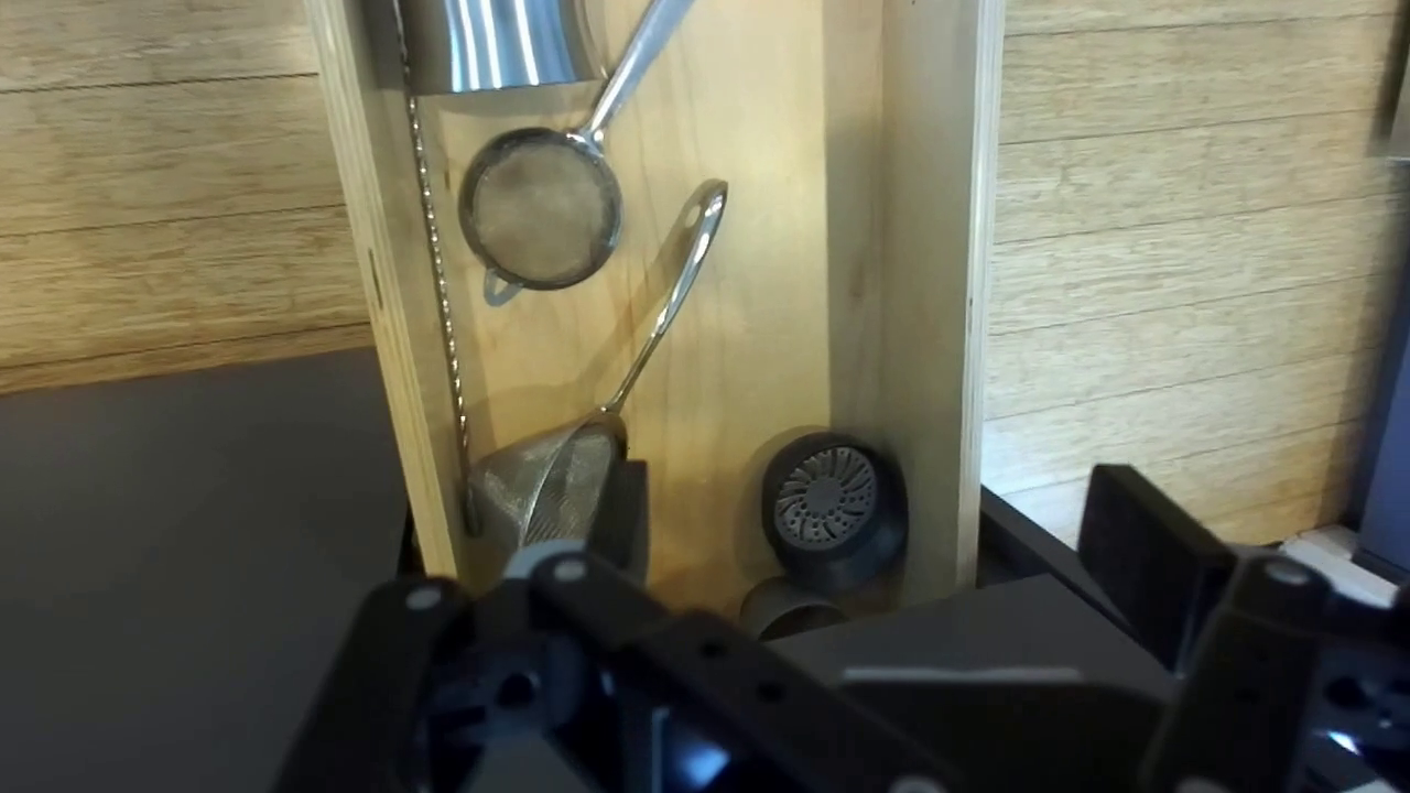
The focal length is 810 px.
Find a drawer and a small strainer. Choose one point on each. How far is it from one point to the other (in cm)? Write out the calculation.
Drawer: at (810, 100), depth ≈ 41.1 cm
Small strainer: at (541, 480), depth ≈ 39.4 cm
Gap across the image ≈ 23.4 cm
Depth gap = 41.1 − 39.4 = 1.7 cm
Distance = √(gap across the image² + depth gap²) = √(23.4² + 1.7²) = 23.5 cm
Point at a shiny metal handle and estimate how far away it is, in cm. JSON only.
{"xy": [697, 224], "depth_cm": 41.4}
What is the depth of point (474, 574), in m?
0.384
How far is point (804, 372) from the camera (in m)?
0.461
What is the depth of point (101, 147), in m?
0.926
